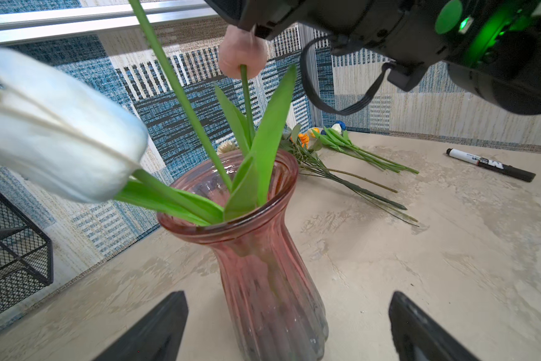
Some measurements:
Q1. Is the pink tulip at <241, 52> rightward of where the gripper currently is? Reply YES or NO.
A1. NO

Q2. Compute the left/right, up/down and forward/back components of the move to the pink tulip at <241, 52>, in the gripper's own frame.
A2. left 3.1 cm, up 9.8 cm, forward 10.6 cm

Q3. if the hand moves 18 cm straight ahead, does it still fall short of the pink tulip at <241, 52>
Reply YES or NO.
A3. NO

